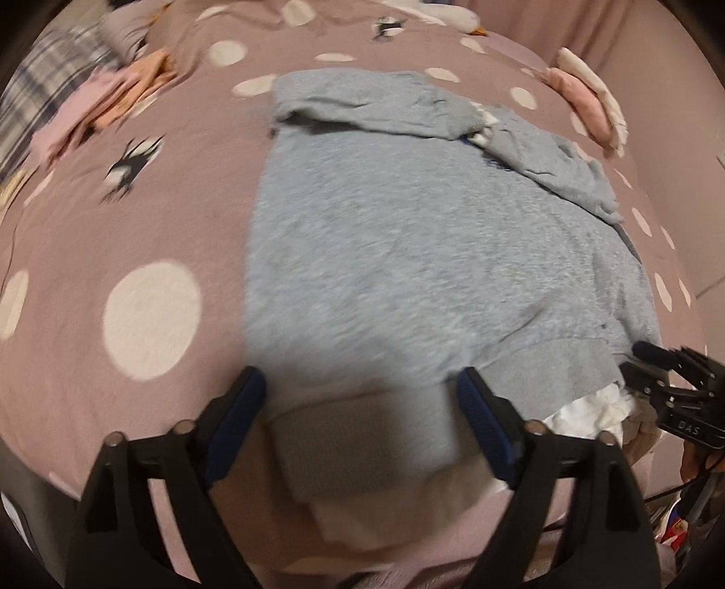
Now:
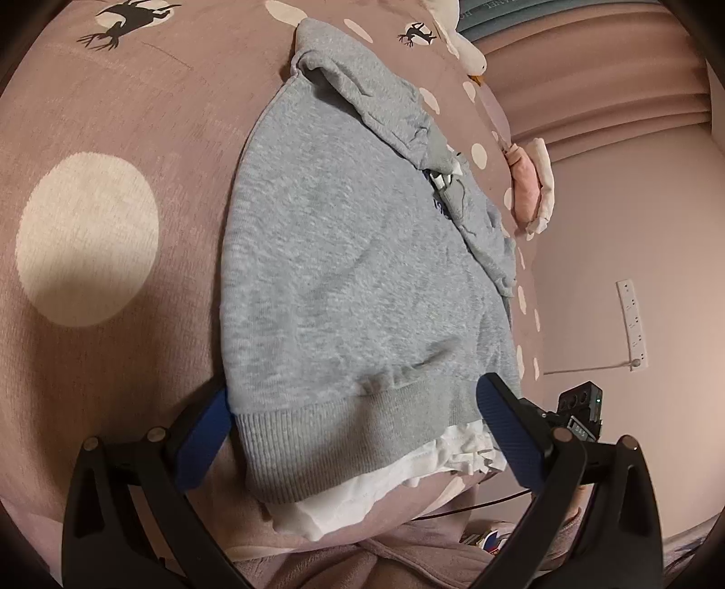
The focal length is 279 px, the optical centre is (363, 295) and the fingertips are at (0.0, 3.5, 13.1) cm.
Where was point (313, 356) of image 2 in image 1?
[350, 362]
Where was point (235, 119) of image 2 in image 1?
[239, 192]
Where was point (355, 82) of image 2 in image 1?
[337, 102]
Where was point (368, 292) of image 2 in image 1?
[415, 279]
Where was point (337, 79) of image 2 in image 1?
[312, 111]
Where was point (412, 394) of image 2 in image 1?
[496, 374]
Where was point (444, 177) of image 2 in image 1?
[482, 134]
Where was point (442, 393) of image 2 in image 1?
[547, 363]
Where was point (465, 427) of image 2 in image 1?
[595, 397]
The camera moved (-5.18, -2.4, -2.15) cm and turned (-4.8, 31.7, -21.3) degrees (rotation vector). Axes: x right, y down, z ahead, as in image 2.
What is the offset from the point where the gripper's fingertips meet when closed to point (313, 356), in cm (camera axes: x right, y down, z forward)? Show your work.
In image 1: (350, 362)
Lens distortion: small
With the camera's turn undone = (350, 362) rotated by (4.8, -31.7, 21.3) degrees = (151, 306)
Disparity in x = 151 − 313 = -162 px
Pixels from centre = 151 − 363 = -212 px
Depth = (focal length × move right − pixels from centre × move ahead) ÷ disparity = (279 × (-5.18) − (-212) × (-2.15)) ÷ (-162) = (-1445.22 − 455.8) ÷ (-162) = -1901.02 ÷ (-162) = 11.7 cm
Right of the camera = (x − centre x) × depth ÷ focal length = (313 − 363) × 11.7 ÷ 279 = -2.1 cm
Down from the camera = (y − centre y) × depth ÷ focal length = (356 − 295) × 11.7 ÷ 279 = 2.6 cm
Offset = (right, down, depth) − fingertips = (-2.1, 2.6, 11.7) − (0.0, 3.5, 13.1) = (-2.1, -0.9, -1.4) cm
Is that point where the fingertips would close? maybe
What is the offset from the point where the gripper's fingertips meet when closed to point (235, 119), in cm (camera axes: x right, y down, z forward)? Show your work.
In image 1: (239, 192)
Lens distortion: large, but it mostly cancels out here
With the camera's turn undone = (239, 192) rotated by (4.8, -31.7, 21.3) degrees = (44, -2)
Disparity in x = 44 − 235 = -191 px
Pixels from centre = 44 − 363 = -319 px
Depth = (focal length × move right − pixels from centre × move ahead) ÷ disparity = (279 × (-5.18) − (-319) × (-2.15)) ÷ (-191) = (-1445.22 − 685.85) ÷ (-191) = -2131.07 ÷ (-191) = 11.2 cm
Right of the camera ≈ -6.7 cm
Down from the camera ≈ -9.1 cm
Offset = (right, down, depth) − fingertips = (-6.7, -9.1, 11.2) − (0.0, 3.5, 13.1) = (-6.7, -12.6, -1.9) cm
Is that point where the fingertips would close? no
